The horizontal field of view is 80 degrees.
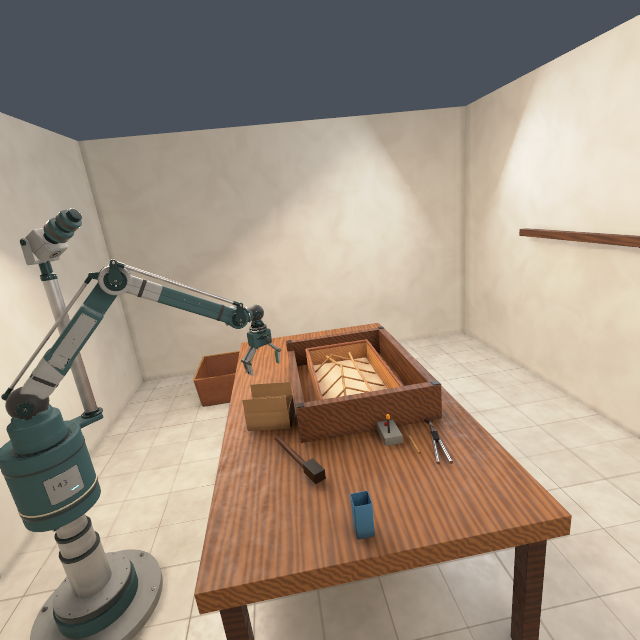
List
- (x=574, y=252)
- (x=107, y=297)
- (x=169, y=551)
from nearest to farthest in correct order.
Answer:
(x=107, y=297) → (x=169, y=551) → (x=574, y=252)

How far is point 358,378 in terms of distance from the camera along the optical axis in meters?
2.246

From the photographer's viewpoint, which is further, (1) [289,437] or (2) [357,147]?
(2) [357,147]

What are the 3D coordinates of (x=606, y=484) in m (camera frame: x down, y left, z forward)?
(0.971, -1.692, 2.237)

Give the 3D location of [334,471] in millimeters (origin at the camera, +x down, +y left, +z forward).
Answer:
(613, -59, 1534)

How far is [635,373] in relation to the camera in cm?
254.2

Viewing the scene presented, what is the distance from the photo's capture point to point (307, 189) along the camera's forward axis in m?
4.114

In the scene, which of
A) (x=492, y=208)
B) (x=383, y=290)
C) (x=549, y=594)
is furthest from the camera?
(x=383, y=290)

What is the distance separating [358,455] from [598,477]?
1711mm

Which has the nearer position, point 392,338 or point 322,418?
point 322,418

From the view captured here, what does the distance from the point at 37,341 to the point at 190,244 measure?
6.013 feet

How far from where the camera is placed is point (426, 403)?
1.774m

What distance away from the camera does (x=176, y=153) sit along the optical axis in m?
3.847

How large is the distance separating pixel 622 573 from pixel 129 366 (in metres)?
4.276

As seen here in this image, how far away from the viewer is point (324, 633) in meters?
1.627

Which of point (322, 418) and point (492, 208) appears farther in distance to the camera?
point (492, 208)

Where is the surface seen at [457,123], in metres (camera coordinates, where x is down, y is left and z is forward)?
(-2.147, -1.502, 4.138)

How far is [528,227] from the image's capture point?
338.2 centimetres

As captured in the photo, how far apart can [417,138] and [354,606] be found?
4.164 m

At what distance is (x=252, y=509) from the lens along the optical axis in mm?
1385

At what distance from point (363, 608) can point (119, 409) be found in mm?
3029

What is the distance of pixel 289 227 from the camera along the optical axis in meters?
4.198

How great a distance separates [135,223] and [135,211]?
122 millimetres
